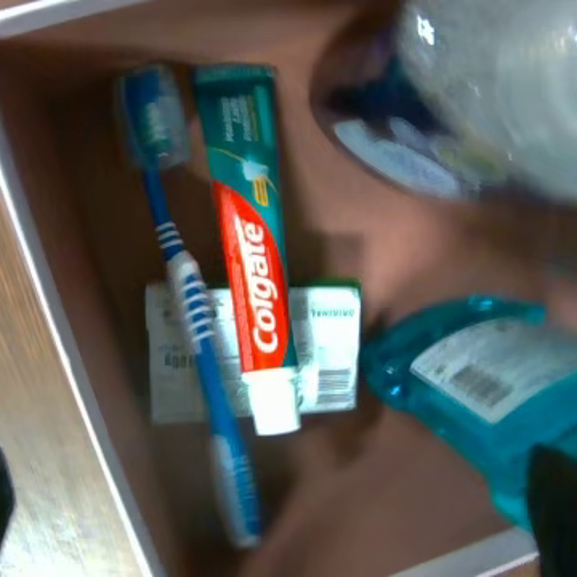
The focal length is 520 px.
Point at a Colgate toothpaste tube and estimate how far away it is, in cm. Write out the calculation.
Position in the image: (234, 87)
Edges: (232, 65), (264, 434)
Span in pixels = sqrt((264 - 232)^2 + (434 - 65)^2) = 370 px
Real span ≈ 14.2 cm
Distance from the camera = focal length * real span / span in pixels = 520 * 14.2 / 370 = 20.0 cm
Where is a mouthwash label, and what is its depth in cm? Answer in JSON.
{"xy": [505, 358], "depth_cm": 17.6}
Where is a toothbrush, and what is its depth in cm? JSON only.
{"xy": [149, 95], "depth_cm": 20.1}
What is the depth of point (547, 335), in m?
0.18
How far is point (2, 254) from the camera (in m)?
0.21
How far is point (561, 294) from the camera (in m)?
0.24
